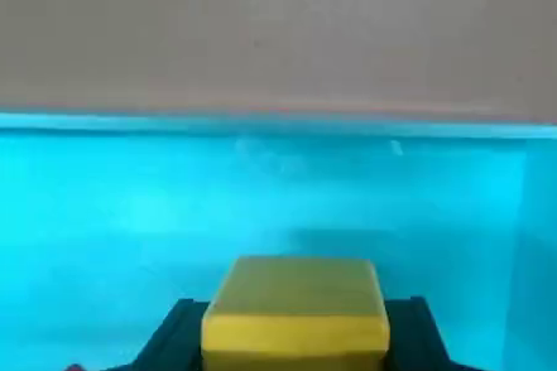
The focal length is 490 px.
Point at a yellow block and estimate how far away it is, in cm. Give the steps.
Location: (294, 340)
Edge pixels: (203, 359), (382, 359)
Size in pixels = 382 - 203 = 179 px
Physical size ≈ 4.2 cm
Depth = focal length · physical size / size in pixels = 490 · 4.2 / 179 = 11.5 cm
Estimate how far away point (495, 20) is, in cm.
22.6
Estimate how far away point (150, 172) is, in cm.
23.7
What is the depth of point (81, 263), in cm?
24.6
